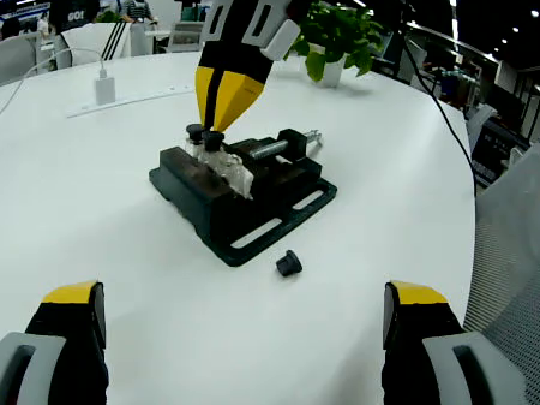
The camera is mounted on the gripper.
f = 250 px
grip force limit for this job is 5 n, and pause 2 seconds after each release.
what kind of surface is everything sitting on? a smooth white tabletop
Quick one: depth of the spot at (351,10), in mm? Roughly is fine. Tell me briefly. 579 mm or so.
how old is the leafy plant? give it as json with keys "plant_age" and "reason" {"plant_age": null, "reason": "can't tell its age from a photo"}
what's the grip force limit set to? 5 n
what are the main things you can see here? there's a black vise holding something clear, a few small black stopper-like pieces, a yellow and black gripper, and a white plug with a cable.
